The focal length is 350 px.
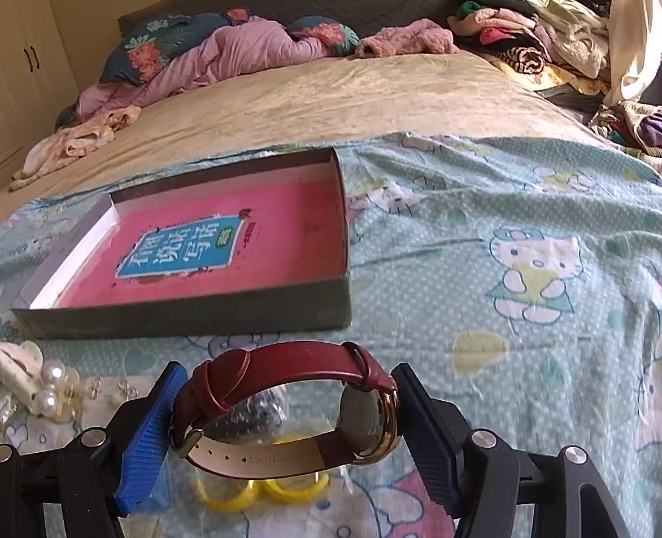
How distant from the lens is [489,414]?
0.523 feet

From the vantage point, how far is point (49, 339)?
230 millimetres

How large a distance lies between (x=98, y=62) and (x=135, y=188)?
2.666 metres

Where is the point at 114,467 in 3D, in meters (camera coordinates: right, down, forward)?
(-0.045, 0.043, 0.055)

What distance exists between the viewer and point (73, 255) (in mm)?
310

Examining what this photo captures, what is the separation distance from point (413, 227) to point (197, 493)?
0.252 metres

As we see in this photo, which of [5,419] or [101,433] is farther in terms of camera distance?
[5,419]

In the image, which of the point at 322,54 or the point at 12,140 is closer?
the point at 322,54

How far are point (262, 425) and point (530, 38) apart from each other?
171.1cm

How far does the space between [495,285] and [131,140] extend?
0.920 meters

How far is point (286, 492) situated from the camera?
0.472ft

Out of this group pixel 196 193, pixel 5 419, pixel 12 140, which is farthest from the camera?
pixel 12 140

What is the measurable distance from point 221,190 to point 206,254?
12.4cm

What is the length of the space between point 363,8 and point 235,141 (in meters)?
1.584

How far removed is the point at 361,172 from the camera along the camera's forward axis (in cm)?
38.5

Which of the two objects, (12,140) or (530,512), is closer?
(530,512)

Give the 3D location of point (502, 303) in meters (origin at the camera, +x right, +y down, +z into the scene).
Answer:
(0.116, 0.022, 0.212)

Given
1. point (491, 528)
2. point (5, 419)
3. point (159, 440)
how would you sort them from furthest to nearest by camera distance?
point (5, 419) > point (159, 440) > point (491, 528)

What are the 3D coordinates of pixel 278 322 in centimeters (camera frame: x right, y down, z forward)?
(-3.3, 3.4, 21.5)

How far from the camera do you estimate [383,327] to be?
21.5cm

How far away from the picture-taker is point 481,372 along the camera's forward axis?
17.9 cm

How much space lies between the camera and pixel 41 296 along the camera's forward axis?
25.5 centimetres

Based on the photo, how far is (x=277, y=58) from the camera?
1266mm
